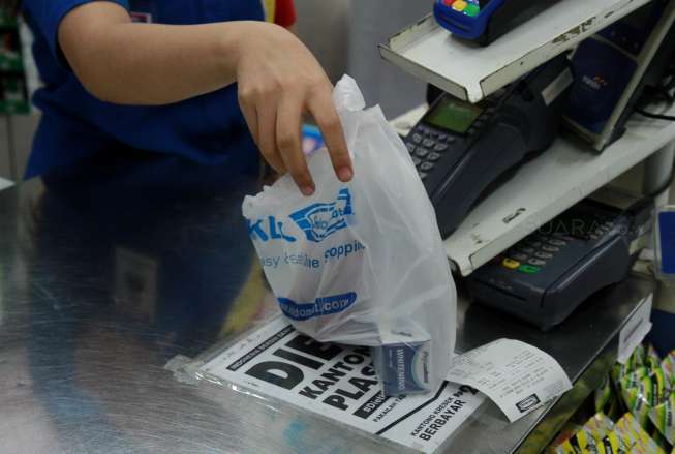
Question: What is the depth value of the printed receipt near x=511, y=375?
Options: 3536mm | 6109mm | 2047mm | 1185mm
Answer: 1185mm

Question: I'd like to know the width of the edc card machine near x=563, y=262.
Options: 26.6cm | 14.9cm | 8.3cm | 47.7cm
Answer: 8.3cm

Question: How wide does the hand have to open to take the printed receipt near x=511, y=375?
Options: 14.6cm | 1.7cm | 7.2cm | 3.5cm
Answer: 7.2cm

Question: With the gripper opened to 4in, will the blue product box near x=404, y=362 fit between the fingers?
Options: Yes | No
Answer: Yes

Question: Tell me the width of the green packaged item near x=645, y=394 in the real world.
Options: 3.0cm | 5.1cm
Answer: 5.1cm

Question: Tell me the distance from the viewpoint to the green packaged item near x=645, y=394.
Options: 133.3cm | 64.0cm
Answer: 133.3cm

